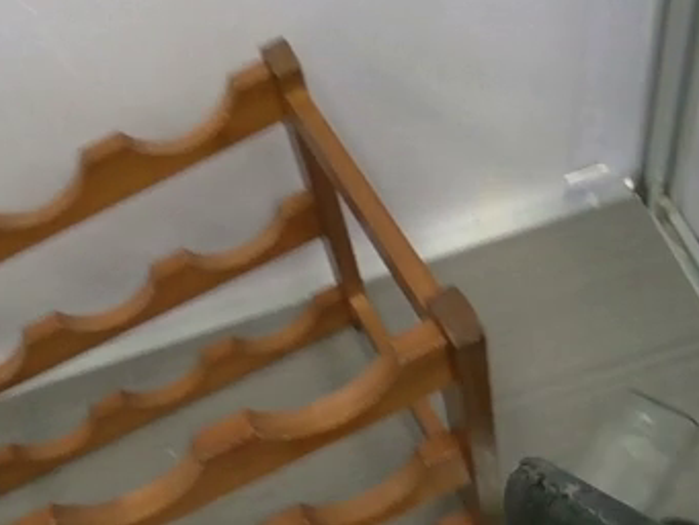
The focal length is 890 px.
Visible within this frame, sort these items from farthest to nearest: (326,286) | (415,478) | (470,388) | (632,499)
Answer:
(326,286)
(632,499)
(415,478)
(470,388)

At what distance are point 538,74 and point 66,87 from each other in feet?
1.084

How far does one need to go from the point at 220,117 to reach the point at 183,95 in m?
0.089

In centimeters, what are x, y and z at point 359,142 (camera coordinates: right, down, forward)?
(0.5, -8.6, 67.0)

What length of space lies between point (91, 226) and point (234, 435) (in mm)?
330

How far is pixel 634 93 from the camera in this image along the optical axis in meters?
0.707

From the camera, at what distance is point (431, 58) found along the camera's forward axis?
2.074 ft

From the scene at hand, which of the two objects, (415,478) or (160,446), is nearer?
(415,478)

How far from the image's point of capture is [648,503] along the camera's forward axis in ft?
1.802

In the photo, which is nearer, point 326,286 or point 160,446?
point 160,446

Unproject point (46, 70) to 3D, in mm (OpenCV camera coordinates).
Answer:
(-192, -120, 557)

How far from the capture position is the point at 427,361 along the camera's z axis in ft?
1.296

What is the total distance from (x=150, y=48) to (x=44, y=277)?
21.8 centimetres

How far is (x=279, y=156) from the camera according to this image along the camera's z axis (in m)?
0.653

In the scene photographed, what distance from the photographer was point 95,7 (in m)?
0.537

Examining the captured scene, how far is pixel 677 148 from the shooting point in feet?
2.364

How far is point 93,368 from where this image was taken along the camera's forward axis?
2.409 feet

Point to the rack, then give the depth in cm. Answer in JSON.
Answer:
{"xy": [259, 437], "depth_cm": 37.9}
